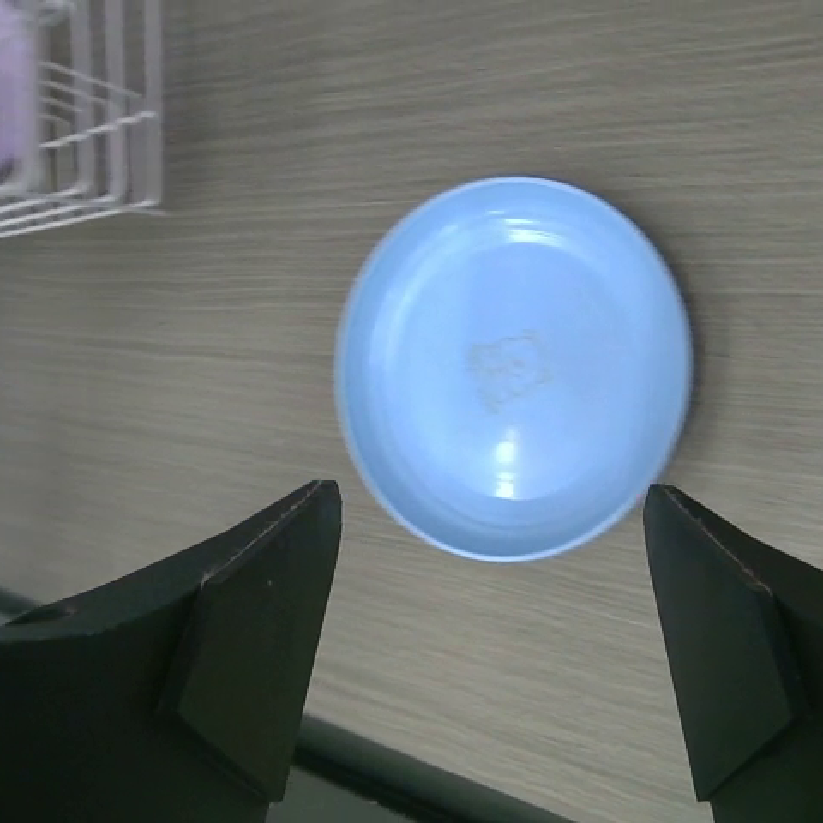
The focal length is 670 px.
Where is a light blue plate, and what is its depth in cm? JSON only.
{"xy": [516, 352], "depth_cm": 36.4}
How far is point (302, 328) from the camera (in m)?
0.437
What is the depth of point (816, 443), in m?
0.304
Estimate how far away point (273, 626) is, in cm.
10.6
